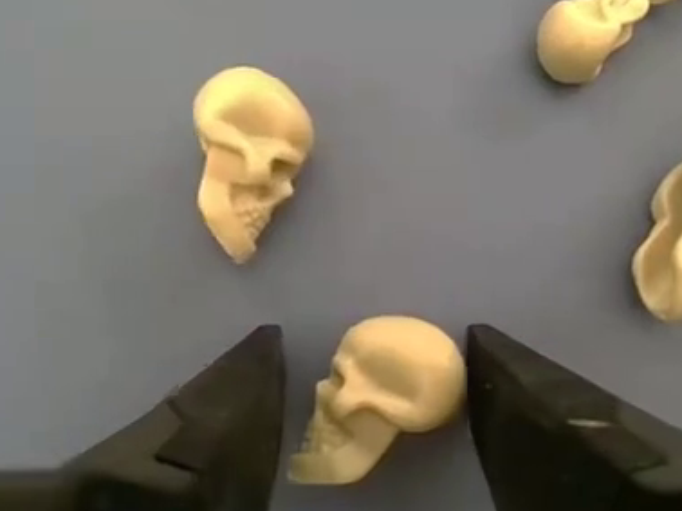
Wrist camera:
Is the cream skull at (377, 392) at a distance of less than 50mm from the tips of the gripper fingers?
(A) No (B) Yes
Answer:
B
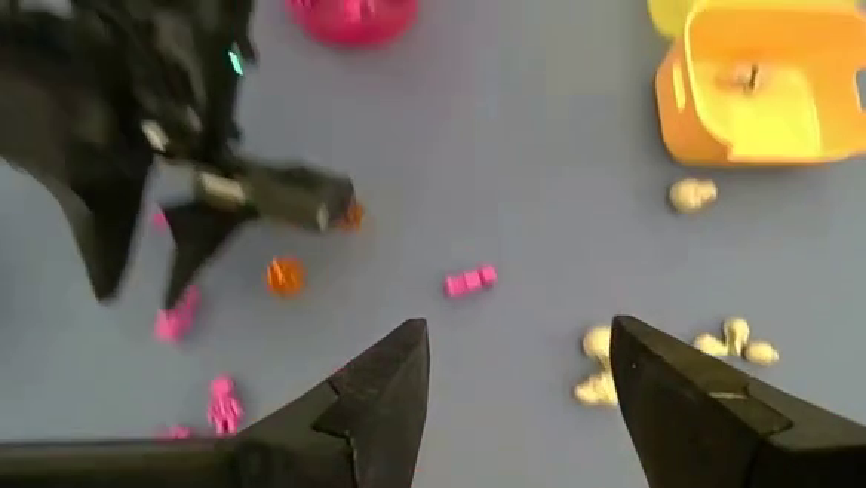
Is the orange tray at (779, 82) at a distance of less than 800mm from the tips of the gripper fingers?
(A) No (B) Yes
Answer:
B
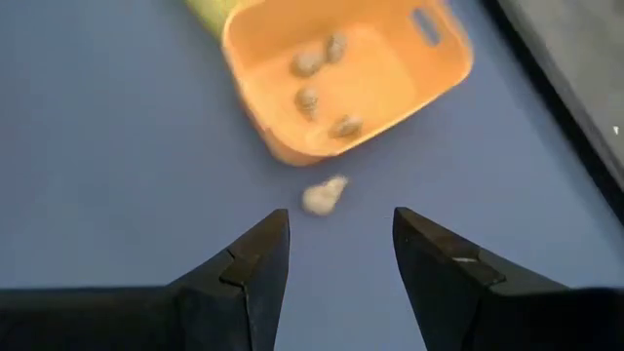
Is the single cream-white skull at a distance of less than 200mm from the tips of the gripper fingers?
(A) Yes (B) No
Answer:
A
